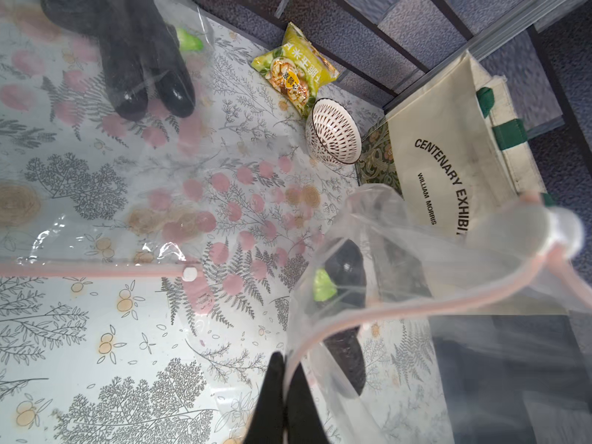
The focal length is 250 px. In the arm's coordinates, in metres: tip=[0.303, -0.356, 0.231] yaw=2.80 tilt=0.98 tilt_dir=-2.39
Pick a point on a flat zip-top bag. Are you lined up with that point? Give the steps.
Flat zip-top bag: pixel (191, 200)
Going straight down, the gripper lands at: (167, 336)
Error right in the image ≈ 0.006 m
Error up in the image ≈ 0.144 m
Image right, in the arm's axes = (cos(yaw), sin(yaw)) = (cos(2.80), sin(2.80)) = (-0.942, 0.335)
Image up, in the arm's axes = (-sin(yaw), cos(yaw)) = (-0.335, -0.942)
Move = error right × image right + error up × image up = 0.006 × (-0.942, 0.335) + 0.144 × (-0.335, -0.942) = (-0.054, -0.134) m
New position = tip + move = (0.303, -0.356) + (-0.054, -0.134) = (0.249, -0.490) m
Distance to move = √((-0.054)² + (-0.134)²) = 0.144 m
Lined up (within 0.02 m)? 0.144 ≥ 0.02, so no
